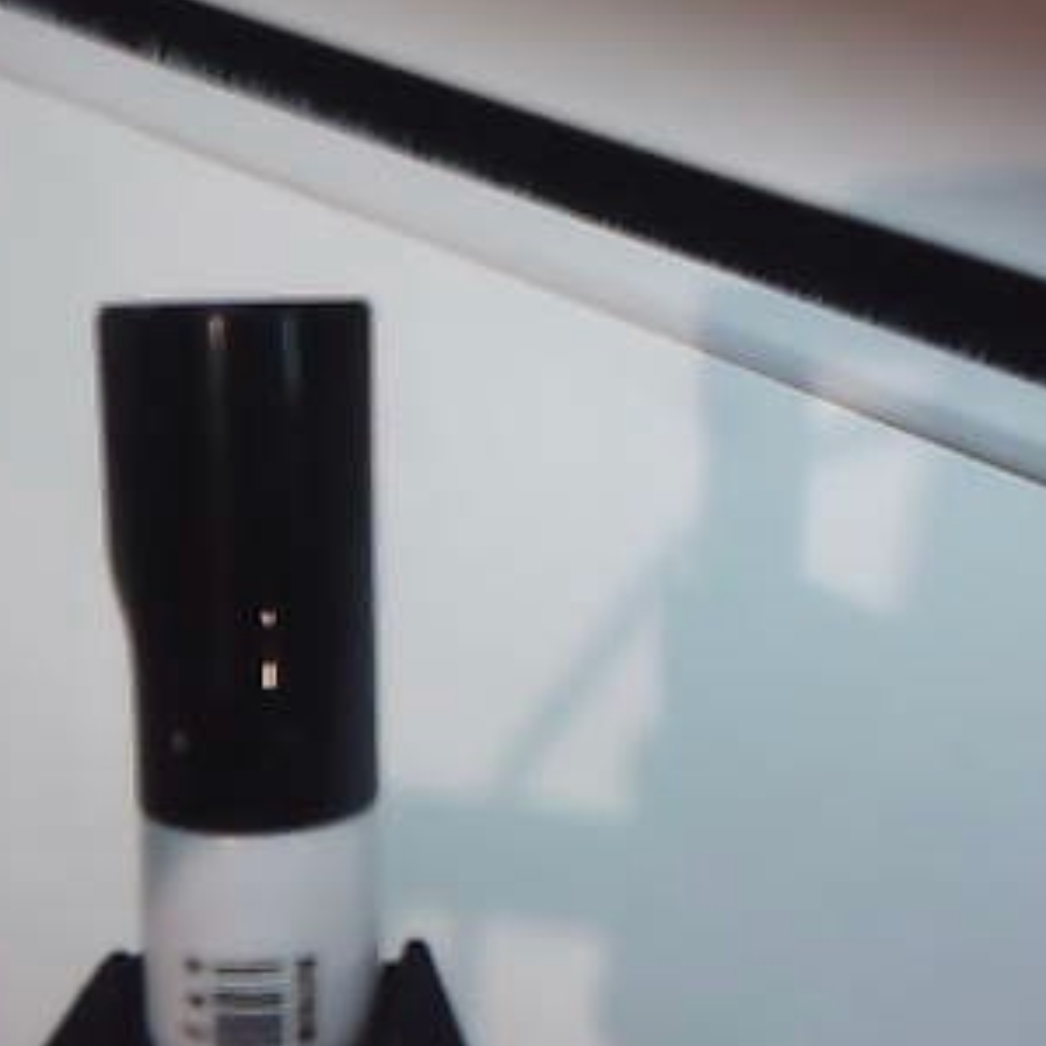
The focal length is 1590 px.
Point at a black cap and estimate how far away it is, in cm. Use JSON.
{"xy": [236, 404], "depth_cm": 8.8}
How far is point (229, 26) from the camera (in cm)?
30.6
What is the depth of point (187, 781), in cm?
9.0
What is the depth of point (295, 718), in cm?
8.9
